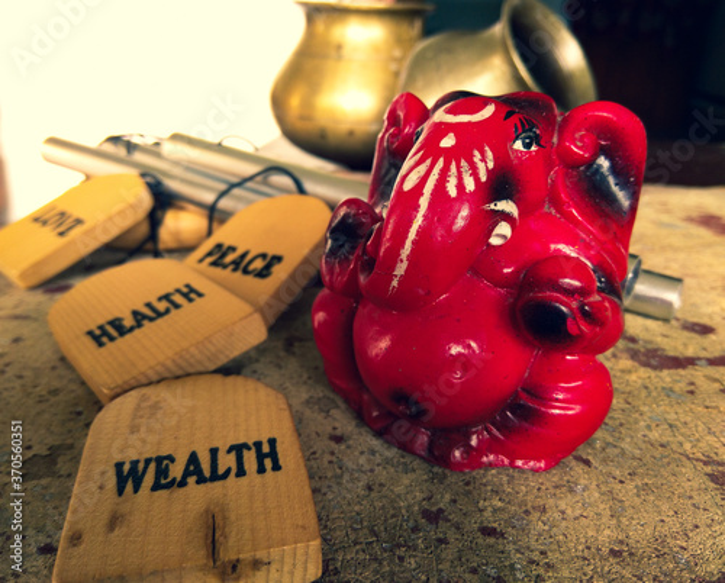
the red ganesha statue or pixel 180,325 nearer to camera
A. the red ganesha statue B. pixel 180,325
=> A. the red ganesha statue
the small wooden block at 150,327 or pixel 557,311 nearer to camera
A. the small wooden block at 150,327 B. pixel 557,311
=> B. pixel 557,311
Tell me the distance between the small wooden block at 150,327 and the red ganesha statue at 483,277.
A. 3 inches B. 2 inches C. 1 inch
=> A. 3 inches
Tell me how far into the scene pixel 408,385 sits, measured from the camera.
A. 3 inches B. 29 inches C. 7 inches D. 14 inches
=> C. 7 inches
